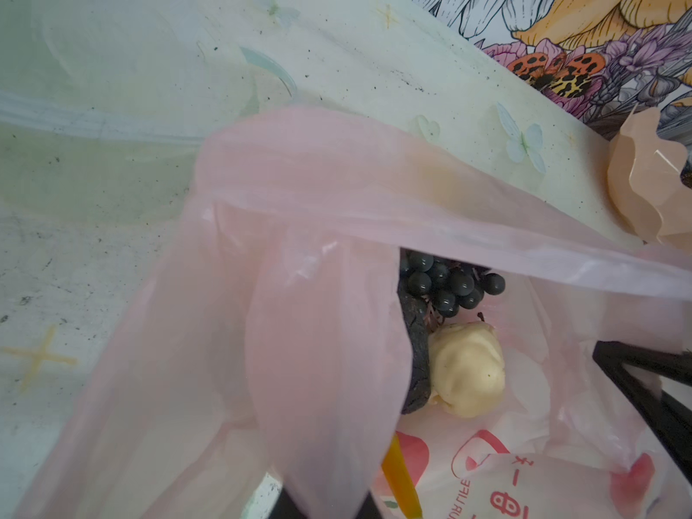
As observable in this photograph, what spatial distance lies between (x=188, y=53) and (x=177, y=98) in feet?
0.132

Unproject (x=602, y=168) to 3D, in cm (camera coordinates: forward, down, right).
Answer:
(54.8, -15.2, 45.3)

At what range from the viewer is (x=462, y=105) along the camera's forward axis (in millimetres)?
381

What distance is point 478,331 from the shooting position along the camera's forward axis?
233mm

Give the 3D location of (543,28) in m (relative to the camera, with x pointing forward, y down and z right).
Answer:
(0.412, -0.298, 0.270)

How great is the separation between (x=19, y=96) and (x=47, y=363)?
150 millimetres

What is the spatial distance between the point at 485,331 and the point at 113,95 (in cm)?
31.2

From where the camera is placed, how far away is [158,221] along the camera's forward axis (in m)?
0.186

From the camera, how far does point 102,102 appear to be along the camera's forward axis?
0.594 ft

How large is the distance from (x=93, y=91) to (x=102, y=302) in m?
0.133

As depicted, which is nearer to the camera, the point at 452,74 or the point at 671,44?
the point at 452,74

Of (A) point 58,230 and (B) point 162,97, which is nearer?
(A) point 58,230

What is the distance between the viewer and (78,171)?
0.168 m

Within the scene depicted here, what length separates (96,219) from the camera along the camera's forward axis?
16.9cm

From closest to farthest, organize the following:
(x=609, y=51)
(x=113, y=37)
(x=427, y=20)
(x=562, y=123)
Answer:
(x=113, y=37) < (x=427, y=20) < (x=609, y=51) < (x=562, y=123)

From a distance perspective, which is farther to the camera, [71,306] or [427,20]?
[427,20]

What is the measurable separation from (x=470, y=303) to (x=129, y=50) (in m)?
0.313

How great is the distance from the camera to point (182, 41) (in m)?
0.215

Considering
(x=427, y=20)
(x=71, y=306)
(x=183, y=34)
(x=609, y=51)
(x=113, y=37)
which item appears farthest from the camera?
(x=609, y=51)

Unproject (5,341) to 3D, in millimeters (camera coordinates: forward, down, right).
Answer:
(141, 40, -178)

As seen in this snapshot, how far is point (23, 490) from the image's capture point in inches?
5.36

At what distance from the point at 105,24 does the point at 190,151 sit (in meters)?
0.101

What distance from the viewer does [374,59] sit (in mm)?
317
